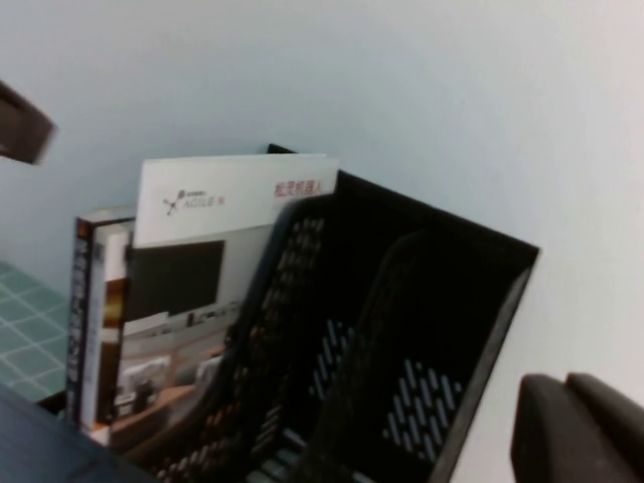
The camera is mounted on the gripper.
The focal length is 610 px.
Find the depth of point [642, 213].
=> Around 42.5 cm.
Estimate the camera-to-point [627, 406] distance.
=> Around 9.8 cm.
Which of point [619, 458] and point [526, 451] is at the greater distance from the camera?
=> Point [526, 451].
